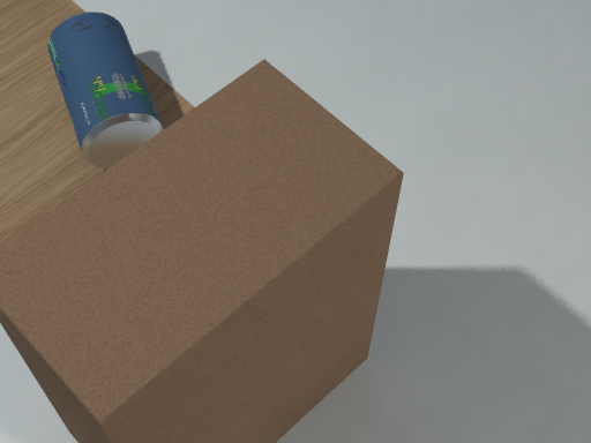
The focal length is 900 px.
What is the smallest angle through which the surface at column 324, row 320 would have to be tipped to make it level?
around 90°
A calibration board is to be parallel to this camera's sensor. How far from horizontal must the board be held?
around 32°
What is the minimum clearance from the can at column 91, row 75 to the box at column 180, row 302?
around 13.4 centimeters
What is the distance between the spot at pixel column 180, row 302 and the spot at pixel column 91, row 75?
around 34.7 centimeters
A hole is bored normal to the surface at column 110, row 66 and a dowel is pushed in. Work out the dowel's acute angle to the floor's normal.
around 16°
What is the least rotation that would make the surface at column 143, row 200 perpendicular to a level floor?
around 90°
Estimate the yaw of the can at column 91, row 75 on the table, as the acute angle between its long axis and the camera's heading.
around 22°
